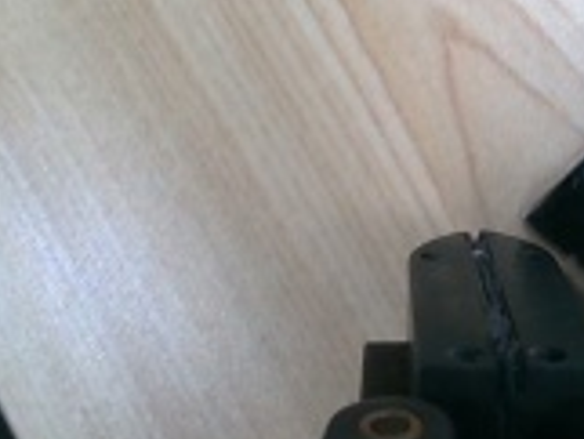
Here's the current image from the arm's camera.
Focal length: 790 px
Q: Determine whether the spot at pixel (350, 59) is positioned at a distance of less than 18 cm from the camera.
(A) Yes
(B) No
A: (A)
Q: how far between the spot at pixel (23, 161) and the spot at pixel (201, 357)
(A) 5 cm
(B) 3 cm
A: (A)
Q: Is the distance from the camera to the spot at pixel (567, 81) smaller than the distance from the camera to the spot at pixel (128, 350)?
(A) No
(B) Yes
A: (B)
